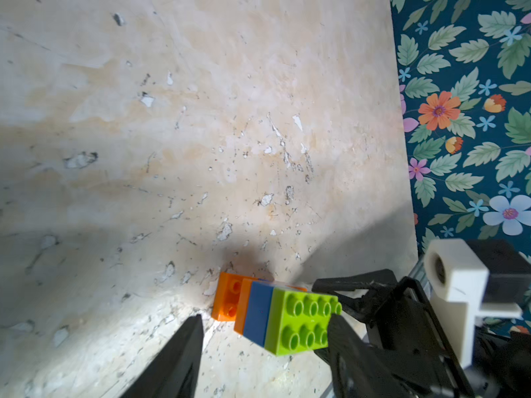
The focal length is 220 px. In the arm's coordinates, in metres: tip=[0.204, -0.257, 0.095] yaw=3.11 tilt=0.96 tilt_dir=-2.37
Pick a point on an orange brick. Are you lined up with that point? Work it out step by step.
Orange brick: pixel (229, 284)
Spot straight below the gripper: (183, 293)
Error right in the image ≈ 0.031 m
Error up in the image ≈ 0.003 m
Image right, in the arm's axes = (cos(yaw), sin(yaw)) = (cos(3.11), sin(3.11)) = (-1.000, 0.032)
Image up, in the arm's axes = (-sin(yaw), cos(yaw)) = (-0.032, -1.000)
Move = error right * image right + error up * image up = 0.031 * (-1.000, 0.032) + 0.003 * (-0.032, -1.000) = (-0.031, -0.002) m
Target = tip + move = (0.204, -0.257) + (-0.031, -0.002) = (0.173, -0.259) m
Distance to move = sqrt((-0.031)^2 + (-0.002)^2) = 0.031 m
Lined up (within 0.02 m)? 0.031 >= 0.02, so no
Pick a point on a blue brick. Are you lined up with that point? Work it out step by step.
Blue brick: pixel (260, 297)
Spot straight below the gripper: (183, 293)
Error right in the image ≈ 0.027 m
Error up in the image ≈ 0.001 m
Image right, in the arm's axes = (cos(yaw), sin(yaw)) = (cos(3.11), sin(3.11)) = (-1.000, 0.032)
Image up, in the arm's axes = (-sin(yaw), cos(yaw)) = (-0.032, -1.000)
Move = error right * image right + error up * image up = 0.027 * (-1.000, 0.032) + 0.001 * (-0.032, -1.000) = (-0.027, 0.000) m
Target = tip + move = (0.204, -0.257) + (-0.027, 0.000) = (0.177, -0.257) m
Distance to move = sqrt((-0.027)^2 + 0.000^2) = 0.027 m
Lined up (within 0.02 m)? 0.027 >= 0.02, so no
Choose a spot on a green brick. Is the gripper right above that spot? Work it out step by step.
Green brick: pixel (300, 311)
Spot straight below the gripper: (183, 293)
Error right in the image ≈ 0.038 m
Error up in the image ≈ -0.005 m
Image right, in the arm's axes = (cos(yaw), sin(yaw)) = (cos(3.11), sin(3.11)) = (-1.000, 0.032)
Image up, in the arm's axes = (-sin(yaw), cos(yaw)) = (-0.032, -1.000)
Move = error right * image right + error up * image up = 0.038 * (-1.000, 0.032) + (-0.005) * (-0.032, -1.000) = (-0.038, 0.006) m
Target = tip + move = (0.204, -0.257) + (-0.038, 0.006) = (0.166, -0.251) m
Distance to move = sqrt((-0.038)^2 + 0.006^2) = 0.038 m
Lined up (within 0.02 m)? 0.038 >= 0.02, so no
